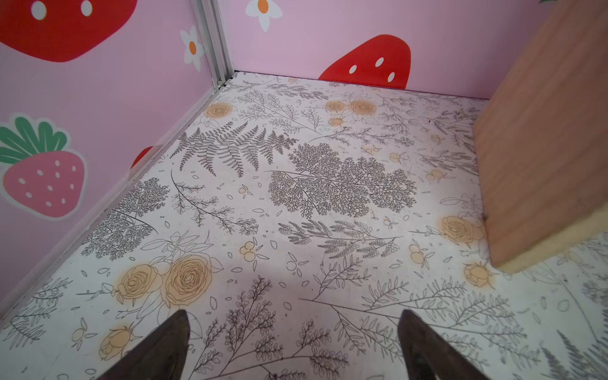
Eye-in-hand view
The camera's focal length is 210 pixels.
The distance from the camera to the wooden board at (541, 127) comes out to 6.3 inches.
In the wrist camera frame, the gripper points at the wooden board by going up.
Lining my fingers up with the wooden board takes a sideways move of 7.4 inches to the right.
